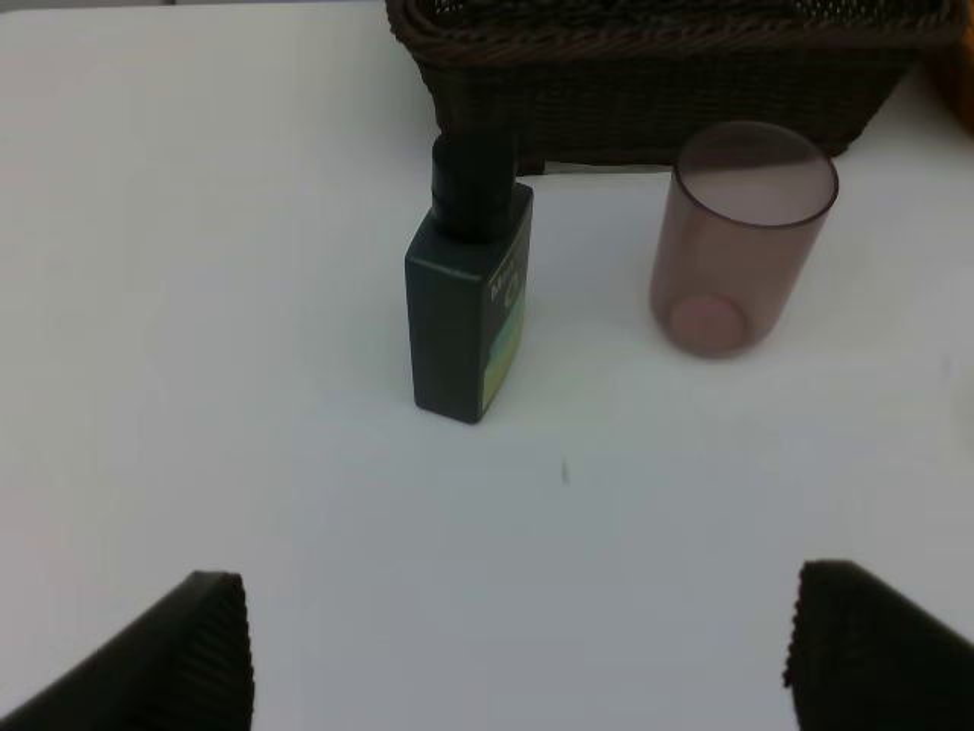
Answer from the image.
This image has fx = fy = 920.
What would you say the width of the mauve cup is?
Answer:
62 mm
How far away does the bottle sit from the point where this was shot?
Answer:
346 mm
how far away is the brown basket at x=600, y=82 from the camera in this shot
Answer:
470 mm
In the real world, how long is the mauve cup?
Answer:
109 mm
